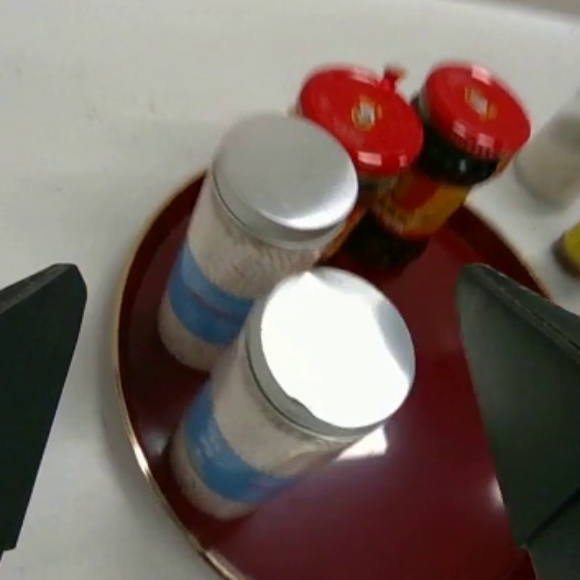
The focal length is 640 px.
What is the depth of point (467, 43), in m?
0.66
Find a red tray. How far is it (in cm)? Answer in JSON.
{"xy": [406, 518], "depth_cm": 34.4}
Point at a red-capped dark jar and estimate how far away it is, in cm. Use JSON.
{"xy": [475, 124], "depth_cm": 34.0}
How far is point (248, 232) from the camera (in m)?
0.24
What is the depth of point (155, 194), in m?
0.41
